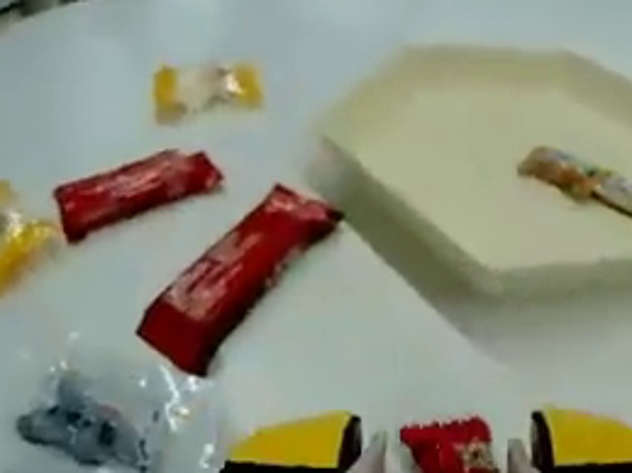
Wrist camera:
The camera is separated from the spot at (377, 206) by twenty-three centimetres.
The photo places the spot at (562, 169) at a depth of twenty-three centimetres.
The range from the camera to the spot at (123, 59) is forty centimetres.
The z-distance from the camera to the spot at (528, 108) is thirty centimetres.
